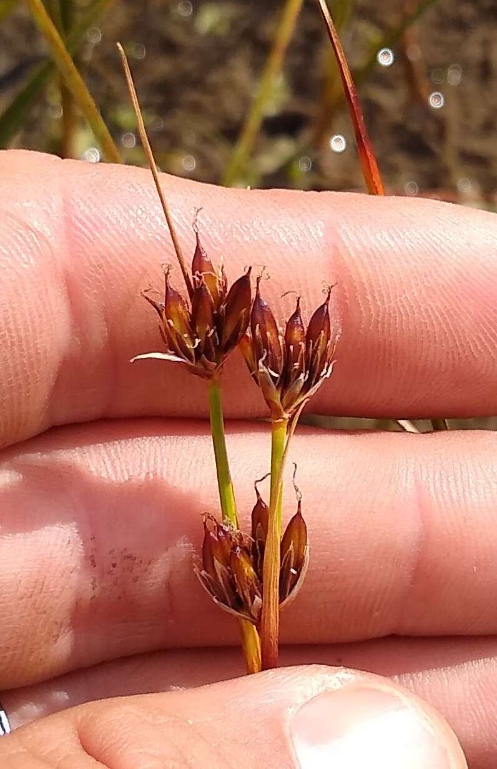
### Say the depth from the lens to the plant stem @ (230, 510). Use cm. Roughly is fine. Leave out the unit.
10

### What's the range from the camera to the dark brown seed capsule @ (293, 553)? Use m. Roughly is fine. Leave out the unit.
0.10

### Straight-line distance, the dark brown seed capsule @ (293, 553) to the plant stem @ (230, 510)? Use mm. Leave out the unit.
6

